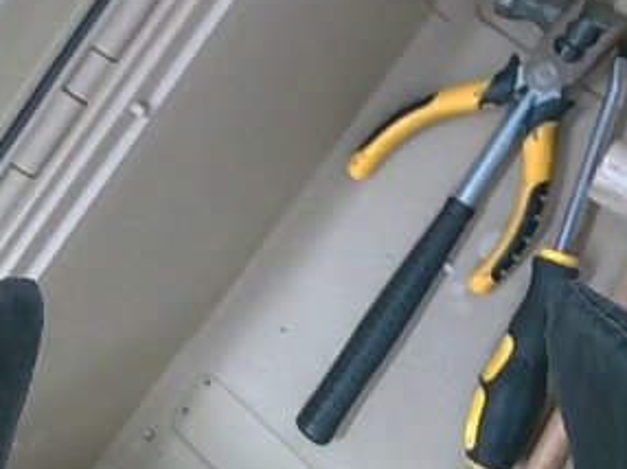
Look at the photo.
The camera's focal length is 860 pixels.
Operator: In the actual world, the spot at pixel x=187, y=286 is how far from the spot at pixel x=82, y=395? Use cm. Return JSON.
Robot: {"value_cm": 7}
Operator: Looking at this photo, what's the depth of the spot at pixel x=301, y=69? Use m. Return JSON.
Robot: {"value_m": 0.35}
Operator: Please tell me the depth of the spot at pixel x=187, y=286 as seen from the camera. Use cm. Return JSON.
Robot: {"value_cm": 40}
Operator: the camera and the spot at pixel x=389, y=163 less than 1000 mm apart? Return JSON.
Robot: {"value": true}
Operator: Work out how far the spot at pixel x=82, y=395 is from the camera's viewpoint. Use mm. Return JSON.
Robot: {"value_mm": 393}
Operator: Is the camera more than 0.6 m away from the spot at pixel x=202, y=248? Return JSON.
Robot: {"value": false}
